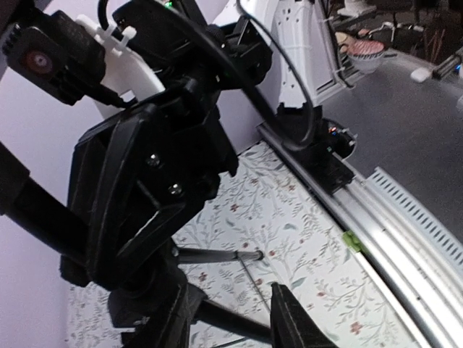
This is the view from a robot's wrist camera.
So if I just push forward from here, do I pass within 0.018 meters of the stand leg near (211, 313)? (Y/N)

N

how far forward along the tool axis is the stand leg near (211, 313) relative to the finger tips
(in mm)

Only counting the approach direction, the stand leg near (211, 313) is forward of the fingertip plane by 13 millimeters.

